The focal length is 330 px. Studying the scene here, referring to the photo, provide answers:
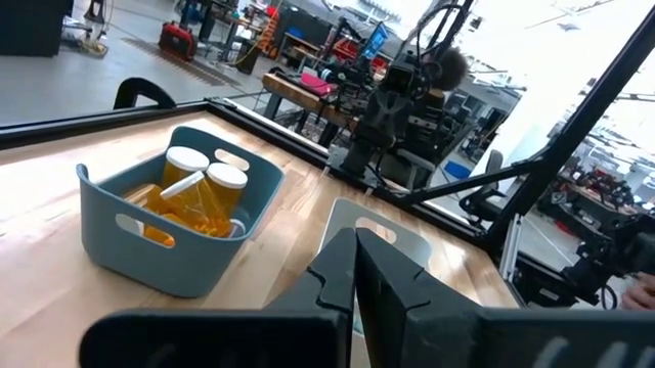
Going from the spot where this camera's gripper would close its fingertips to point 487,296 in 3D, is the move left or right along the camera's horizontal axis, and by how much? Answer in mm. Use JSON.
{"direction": "right", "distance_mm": 260}

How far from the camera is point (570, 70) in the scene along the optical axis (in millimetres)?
4418

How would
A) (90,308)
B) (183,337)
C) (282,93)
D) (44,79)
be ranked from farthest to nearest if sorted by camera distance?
(44,79) → (282,93) → (90,308) → (183,337)

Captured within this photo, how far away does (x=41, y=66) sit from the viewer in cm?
264.3

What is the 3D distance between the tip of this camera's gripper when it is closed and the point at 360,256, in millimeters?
23

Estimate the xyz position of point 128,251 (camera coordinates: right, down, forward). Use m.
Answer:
(-0.165, 0.054, 0.269)

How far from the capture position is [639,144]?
344.3 cm

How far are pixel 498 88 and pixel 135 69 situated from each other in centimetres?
468.0

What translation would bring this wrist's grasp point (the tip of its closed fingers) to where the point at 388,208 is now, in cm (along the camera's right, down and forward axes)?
(12.2, 2.9, 63.4)

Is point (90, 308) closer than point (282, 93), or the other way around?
point (90, 308)

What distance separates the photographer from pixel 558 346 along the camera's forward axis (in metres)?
0.04

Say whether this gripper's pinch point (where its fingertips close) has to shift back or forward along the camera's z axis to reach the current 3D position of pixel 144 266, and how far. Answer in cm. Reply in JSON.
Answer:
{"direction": "forward", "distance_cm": 16.5}

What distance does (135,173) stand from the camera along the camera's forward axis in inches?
13.44

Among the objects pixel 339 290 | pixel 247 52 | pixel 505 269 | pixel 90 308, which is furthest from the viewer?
pixel 247 52

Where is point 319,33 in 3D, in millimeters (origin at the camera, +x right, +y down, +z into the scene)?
(-138, -2185, 4698)

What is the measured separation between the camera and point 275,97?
1.83 meters

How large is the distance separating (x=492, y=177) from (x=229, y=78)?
4859 millimetres

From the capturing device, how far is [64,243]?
11.18 inches

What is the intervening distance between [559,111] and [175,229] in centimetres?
549.8

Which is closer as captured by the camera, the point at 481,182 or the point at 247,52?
the point at 481,182

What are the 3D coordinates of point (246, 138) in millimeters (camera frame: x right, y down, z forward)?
(-182, -105, 724)

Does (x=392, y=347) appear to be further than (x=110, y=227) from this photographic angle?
No

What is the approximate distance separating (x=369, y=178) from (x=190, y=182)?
49.7 cm

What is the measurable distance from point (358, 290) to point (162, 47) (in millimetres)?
5824

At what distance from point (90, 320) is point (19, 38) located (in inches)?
136.70

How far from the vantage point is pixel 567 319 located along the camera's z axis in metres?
0.04

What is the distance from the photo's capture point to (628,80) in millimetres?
650
